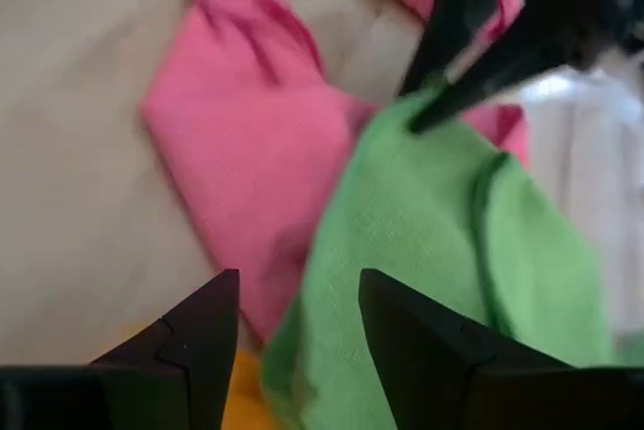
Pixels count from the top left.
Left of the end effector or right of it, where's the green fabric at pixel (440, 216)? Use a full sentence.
To center on the green fabric at pixel (440, 216), the arm must translate right.
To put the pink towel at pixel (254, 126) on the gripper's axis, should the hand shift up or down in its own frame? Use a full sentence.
For pointing at the pink towel at pixel (254, 126), the required vertical shift in the gripper frame is up.
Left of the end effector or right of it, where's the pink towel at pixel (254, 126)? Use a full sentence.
To center on the pink towel at pixel (254, 126), the arm must translate left.
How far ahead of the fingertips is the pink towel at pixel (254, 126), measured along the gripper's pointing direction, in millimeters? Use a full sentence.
In the pointing direction, the distance still to close between the jaws and the pink towel at pixel (254, 126) is 66 millimeters.
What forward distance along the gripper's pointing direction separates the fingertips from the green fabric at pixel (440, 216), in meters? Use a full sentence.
Only counting the approach direction, the green fabric at pixel (440, 216) is forward of the fingertip plane by 0.063 meters.
